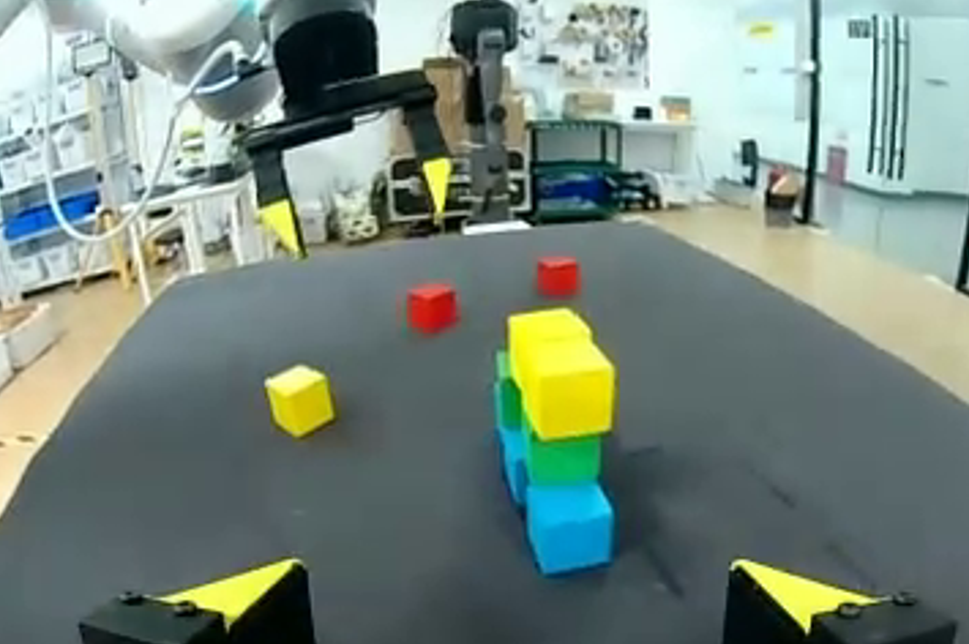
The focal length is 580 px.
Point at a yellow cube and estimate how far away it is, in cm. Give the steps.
Position in the image: (571, 386)
Endpoints: (562, 343), (575, 435)
Size in pixels = √((575 - 562)² + (435 - 343)²) = 93 px
Physical size ≈ 3.7 cm
Distance = focal length · physical size / size in pixels = 580 · 3.7 / 93 = 23.1 cm
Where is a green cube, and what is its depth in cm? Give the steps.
Position in the image: (555, 462)
Endpoints: (528, 456), (599, 461)
Size in pixels = √((599 - 528)² + (461 - 456)²) = 71 px
Physical size ≈ 3.1 cm
Distance = focal length · physical size / size in pixels = 580 · 3.1 / 71 = 25.3 cm
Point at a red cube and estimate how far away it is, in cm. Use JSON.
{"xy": [432, 306], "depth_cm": 47.4}
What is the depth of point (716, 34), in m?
4.312
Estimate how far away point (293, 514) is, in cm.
27.1
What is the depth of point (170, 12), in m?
0.339
